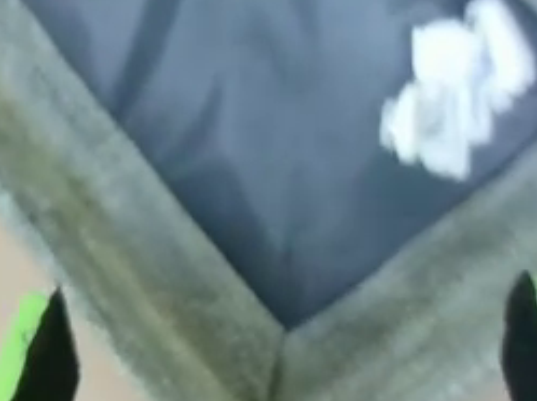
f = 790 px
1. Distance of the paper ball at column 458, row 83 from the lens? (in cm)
About 30.4 cm
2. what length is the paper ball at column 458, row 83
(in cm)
About 7.5 cm
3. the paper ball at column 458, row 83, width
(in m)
About 0.043 m
